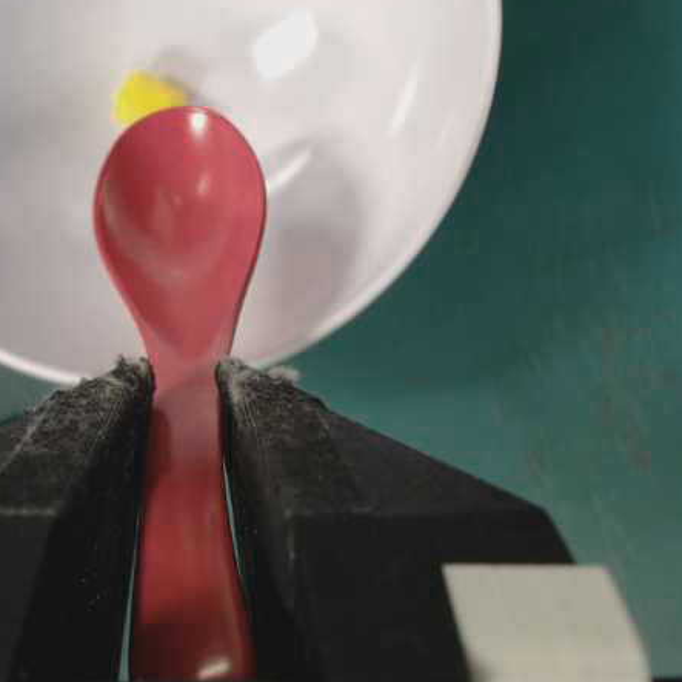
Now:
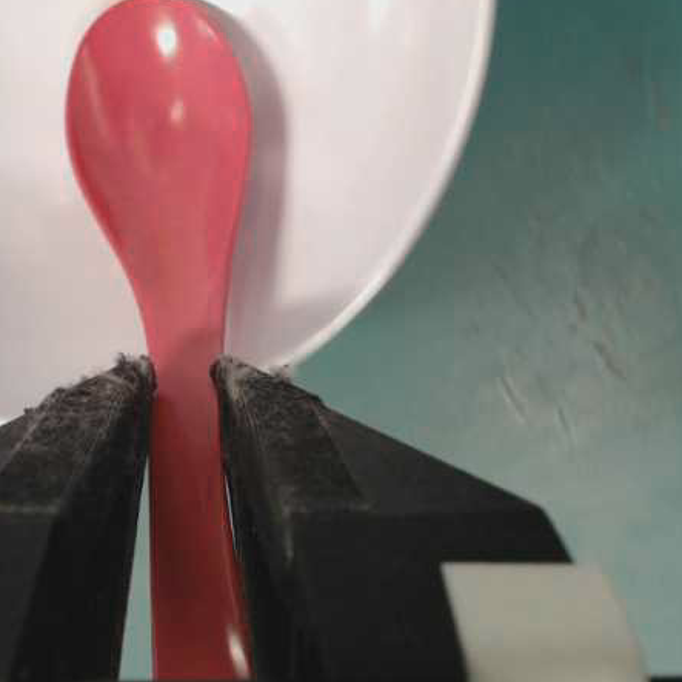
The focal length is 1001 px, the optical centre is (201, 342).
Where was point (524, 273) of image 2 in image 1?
[549, 356]
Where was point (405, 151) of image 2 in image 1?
[435, 153]
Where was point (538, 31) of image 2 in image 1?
[556, 147]
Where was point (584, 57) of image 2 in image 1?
[595, 170]
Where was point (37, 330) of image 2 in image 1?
[120, 324]
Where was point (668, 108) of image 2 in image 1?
[670, 215]
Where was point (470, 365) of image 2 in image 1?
[501, 443]
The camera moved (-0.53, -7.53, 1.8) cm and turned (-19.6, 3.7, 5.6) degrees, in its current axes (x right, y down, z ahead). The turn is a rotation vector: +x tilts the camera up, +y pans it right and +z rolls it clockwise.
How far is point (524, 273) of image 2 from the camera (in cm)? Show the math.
Match in image 1: (549, 356)
Lens distortion: small
With the camera's turn undone = (549, 356) rotated by (19.6, -3.7, -5.6) degrees = (479, -28)
Parallax in y = -28 − 273 = -301 px
Pixels from centre = -28 − 342 = -370 px
Depth = (focal length × move down − pixels from centre × move ahead) ÷ parallax = (1001 × (-7.53) − (-370) × 1.8) ÷ (-301) = (-7537.53 − (-666)) ÷ (-301) = -6871.53 ÷ (-301) = 22.8 cm
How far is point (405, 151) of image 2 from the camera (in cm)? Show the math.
Match in image 1: (435, 153)
Lens distortion: small
With the camera's turn undone = (435, 153) rotated by (19.6, -3.7, -5.6) degrees = (355, -260)
Parallax in y = -260 − 151 = -411 px
Pixels from centre = -260 − 342 = -602 px
Depth = (focal length × move down − pixels from centre × move ahead) ÷ parallax = (1001 × (-7.53) − (-602) × 1.8) ÷ (-411) = (-7537.53 − (-1083.6)) ÷ (-411) = -6453.93 ÷ (-411) = 15.7 cm
